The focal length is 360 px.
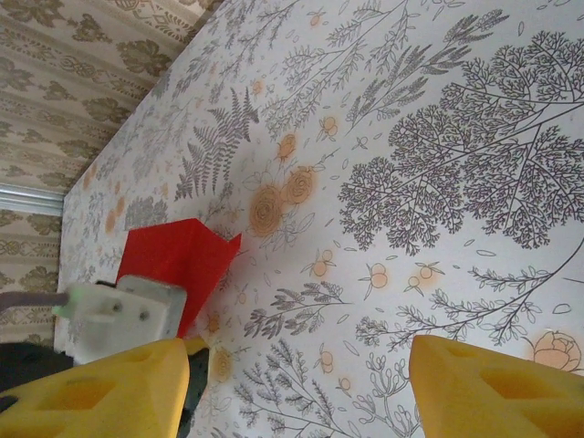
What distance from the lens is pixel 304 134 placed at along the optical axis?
284mm

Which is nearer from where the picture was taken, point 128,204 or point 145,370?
point 145,370

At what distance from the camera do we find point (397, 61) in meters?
0.233

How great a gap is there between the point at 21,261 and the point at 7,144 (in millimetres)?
259

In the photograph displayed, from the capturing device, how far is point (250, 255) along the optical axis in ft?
1.013

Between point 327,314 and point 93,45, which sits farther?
point 93,45

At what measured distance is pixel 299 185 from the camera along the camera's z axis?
280mm

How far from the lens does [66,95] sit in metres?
0.543

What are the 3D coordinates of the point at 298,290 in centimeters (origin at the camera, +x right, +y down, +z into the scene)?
(0.3, 5.3, 26.5)

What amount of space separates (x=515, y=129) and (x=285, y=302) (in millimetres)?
187

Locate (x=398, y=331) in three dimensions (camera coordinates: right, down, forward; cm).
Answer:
(6.0, 6.6, 20.7)

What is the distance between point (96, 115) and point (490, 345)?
64.8 cm

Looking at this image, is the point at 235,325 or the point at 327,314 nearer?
the point at 327,314

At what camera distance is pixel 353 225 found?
0.784ft

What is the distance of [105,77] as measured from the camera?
52.1cm

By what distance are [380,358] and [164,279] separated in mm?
151

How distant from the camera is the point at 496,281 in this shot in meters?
0.175

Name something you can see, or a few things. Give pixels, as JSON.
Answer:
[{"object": "red paper", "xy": [177, 255]}]
